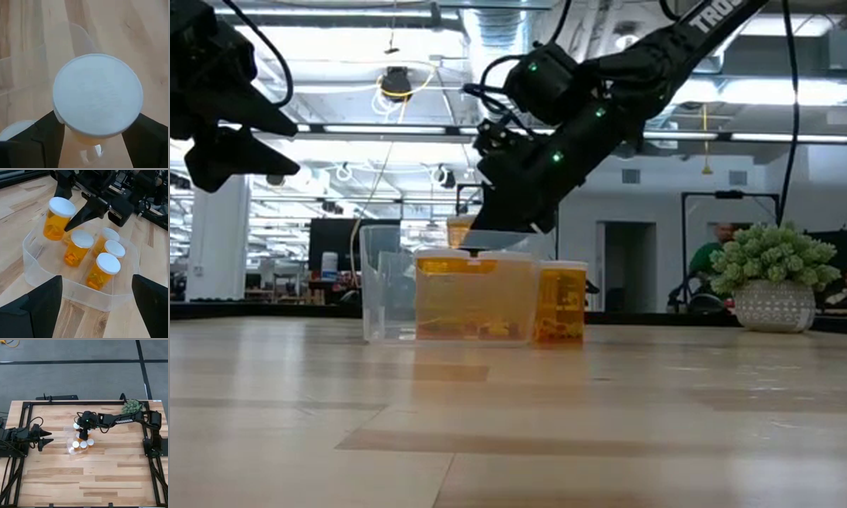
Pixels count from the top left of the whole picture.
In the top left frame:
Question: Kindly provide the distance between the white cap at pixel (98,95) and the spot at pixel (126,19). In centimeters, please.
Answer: Approximately 24.4cm.

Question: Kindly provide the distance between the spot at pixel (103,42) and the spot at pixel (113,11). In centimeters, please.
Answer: Approximately 7.9cm.

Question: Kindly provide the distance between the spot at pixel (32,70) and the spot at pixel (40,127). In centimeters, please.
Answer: Approximately 15.8cm.

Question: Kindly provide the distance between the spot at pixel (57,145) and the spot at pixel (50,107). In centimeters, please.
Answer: Approximately 11.6cm.

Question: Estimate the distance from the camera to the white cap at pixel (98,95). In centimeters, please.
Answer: Approximately 7.5cm.

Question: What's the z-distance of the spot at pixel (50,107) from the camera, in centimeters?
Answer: Approximately 19.1cm.

